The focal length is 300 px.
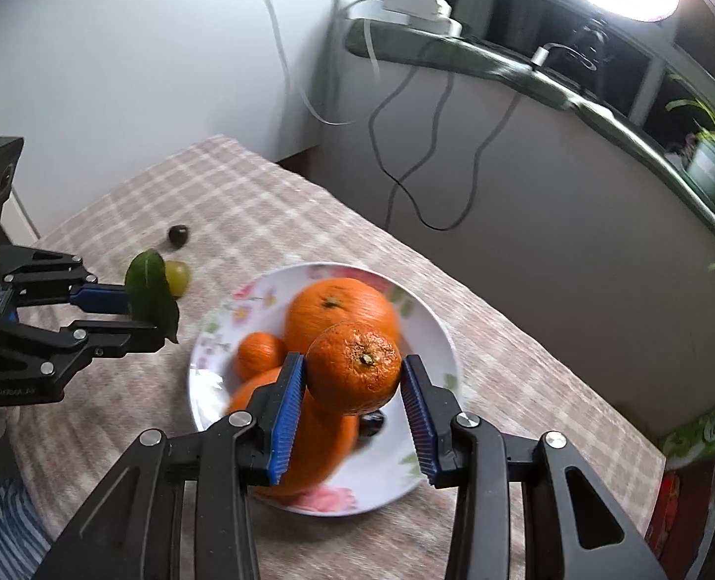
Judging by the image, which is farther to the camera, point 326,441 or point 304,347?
point 304,347

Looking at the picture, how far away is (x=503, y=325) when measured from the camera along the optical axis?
0.27m

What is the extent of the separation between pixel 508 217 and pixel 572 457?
0.50 metres

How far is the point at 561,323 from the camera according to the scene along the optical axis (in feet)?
1.67

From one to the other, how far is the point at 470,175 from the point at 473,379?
1.248ft

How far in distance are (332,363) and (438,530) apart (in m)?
0.16

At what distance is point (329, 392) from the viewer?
10.7 cm

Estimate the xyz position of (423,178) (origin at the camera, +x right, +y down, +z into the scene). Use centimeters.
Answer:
(12.4, -20.7, 53.3)

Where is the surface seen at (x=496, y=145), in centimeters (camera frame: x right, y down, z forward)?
(22.3, -22.9, 41.1)

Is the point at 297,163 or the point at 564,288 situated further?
the point at 297,163

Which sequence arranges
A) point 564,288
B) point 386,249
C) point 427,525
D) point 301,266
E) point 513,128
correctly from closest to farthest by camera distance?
point 427,525
point 301,266
point 386,249
point 513,128
point 564,288

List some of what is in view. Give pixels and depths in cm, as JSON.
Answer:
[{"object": "mandarin", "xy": [354, 368], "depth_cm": 10.6}]

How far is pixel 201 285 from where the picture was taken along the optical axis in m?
0.25

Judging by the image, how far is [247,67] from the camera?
39.0 cm

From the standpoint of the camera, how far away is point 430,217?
1.931 feet

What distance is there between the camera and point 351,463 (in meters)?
0.17

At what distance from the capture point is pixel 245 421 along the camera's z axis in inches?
2.94

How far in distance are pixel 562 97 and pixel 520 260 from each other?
30.8 cm
